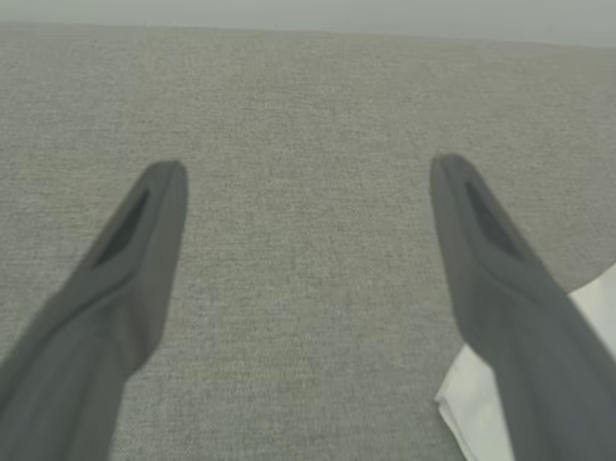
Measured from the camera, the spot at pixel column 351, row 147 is 32.2 centimeters away.
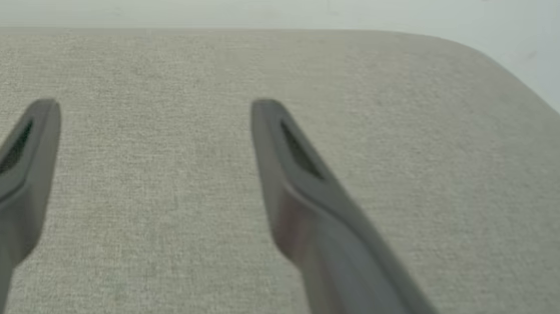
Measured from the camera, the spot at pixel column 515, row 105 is 45.0 centimeters away.
